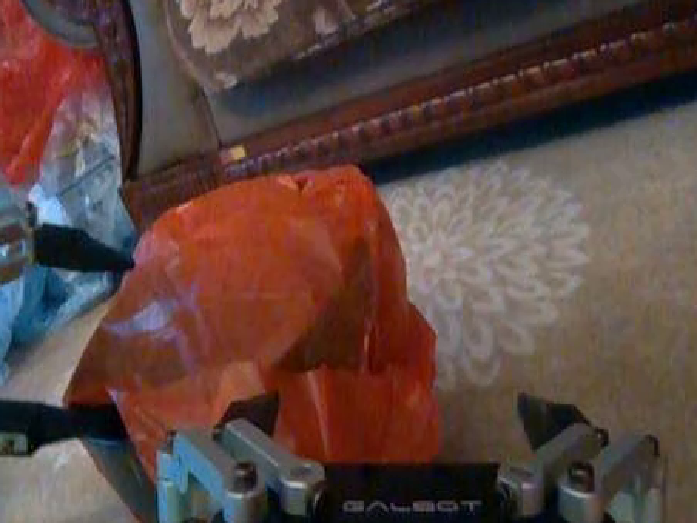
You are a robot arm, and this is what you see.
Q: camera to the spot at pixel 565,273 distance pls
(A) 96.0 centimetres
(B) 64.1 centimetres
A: B
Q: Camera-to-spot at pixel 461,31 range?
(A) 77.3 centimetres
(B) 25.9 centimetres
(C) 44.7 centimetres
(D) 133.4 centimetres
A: A
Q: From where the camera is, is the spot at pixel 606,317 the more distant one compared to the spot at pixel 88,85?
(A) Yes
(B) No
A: B
